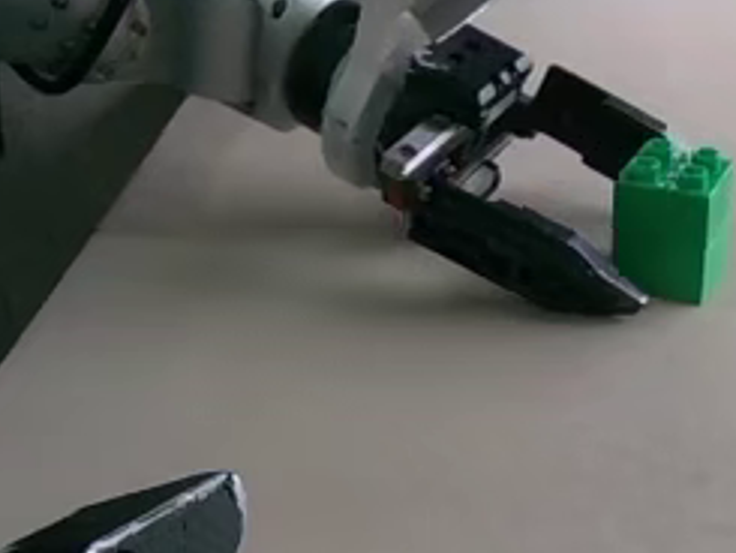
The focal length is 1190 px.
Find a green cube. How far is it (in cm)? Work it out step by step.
Location: (674, 193)
Endpoints: (665, 297), (677, 148)
Size in the image = sqrt((677 - 665)^2 + (297 - 148)^2) = 149 px
Real size ≈ 4.6 cm
Distance from the camera = focal length * real size / size in the image = 1190 * 4.6 / 149 = 36.7 cm
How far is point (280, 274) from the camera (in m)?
0.380
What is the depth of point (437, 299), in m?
0.368
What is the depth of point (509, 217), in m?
0.361
